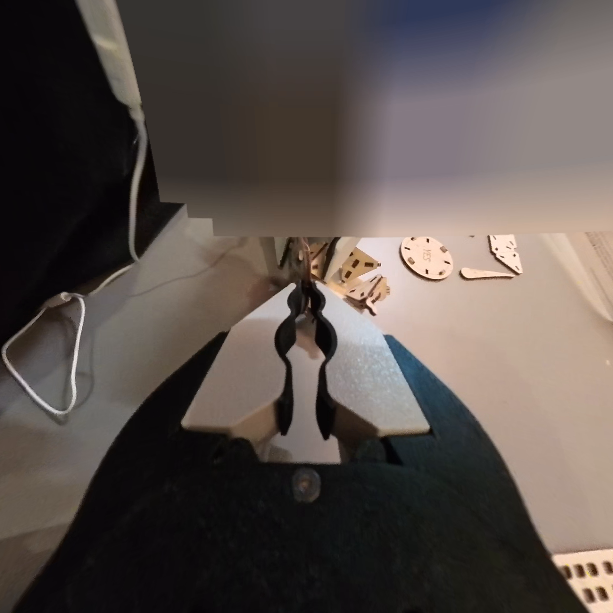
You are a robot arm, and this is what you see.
Find the distance between the spot at 273,488 and the camera. Measure in m. Return JSON.

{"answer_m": 0.049}

Distance of the spot at 47,54 from the lens (m)? Return JSON.

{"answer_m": 0.088}

whether the spot at 488,289 is farther from the viewer than the spot at 18,304
Return JSON.

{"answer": true}

nearer the camera? the spot at 581,318 or the spot at 377,346
Return JSON.

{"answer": "spot at 377,346"}

the depth at the spot at 168,441 (m)? Return JSON.

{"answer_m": 0.061}

